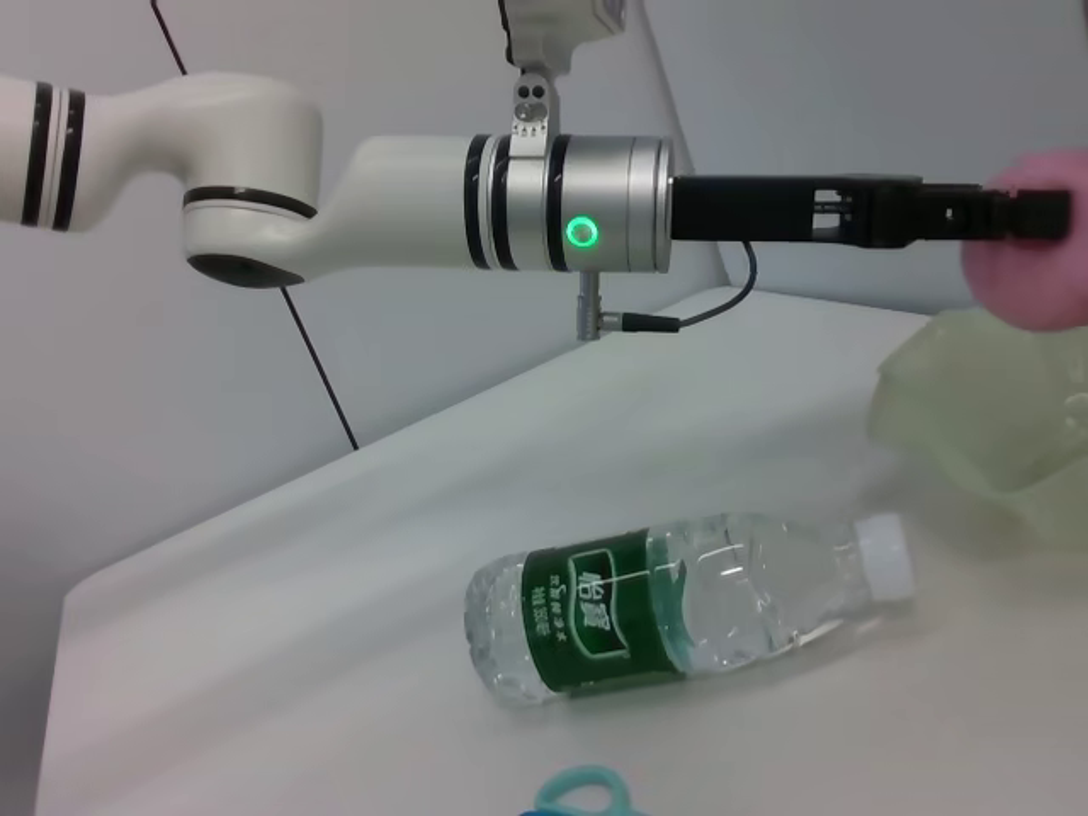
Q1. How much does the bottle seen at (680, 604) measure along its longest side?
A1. My estimate is 176 millimetres.

